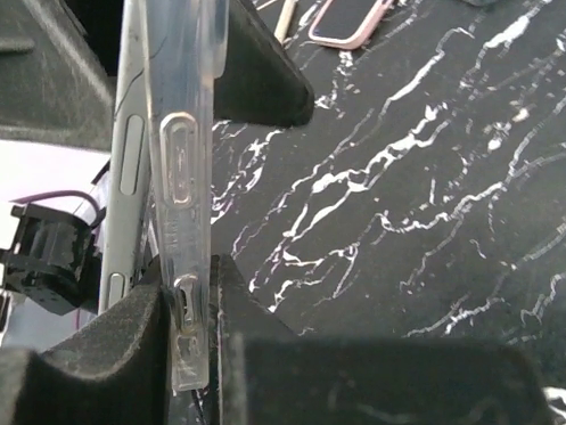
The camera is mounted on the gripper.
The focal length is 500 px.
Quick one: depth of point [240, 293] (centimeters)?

It's about 10.7cm away.

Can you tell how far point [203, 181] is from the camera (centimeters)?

9.7cm or so.

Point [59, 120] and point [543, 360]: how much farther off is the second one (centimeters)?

Around 12.9cm, I think.

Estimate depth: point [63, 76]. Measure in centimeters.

Maybe 11.6cm.

